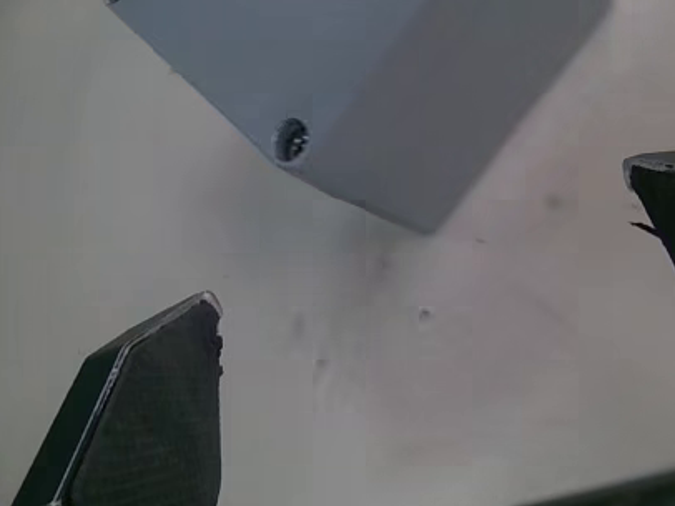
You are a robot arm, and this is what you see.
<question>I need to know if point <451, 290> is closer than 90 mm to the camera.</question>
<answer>no</answer>
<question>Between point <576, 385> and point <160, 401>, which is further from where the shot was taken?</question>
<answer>point <576, 385></answer>
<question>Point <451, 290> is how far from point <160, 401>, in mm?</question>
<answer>70 mm</answer>
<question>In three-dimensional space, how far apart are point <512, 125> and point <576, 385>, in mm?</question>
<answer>54 mm</answer>
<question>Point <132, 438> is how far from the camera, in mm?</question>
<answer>78 mm</answer>
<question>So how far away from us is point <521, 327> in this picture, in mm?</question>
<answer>129 mm</answer>
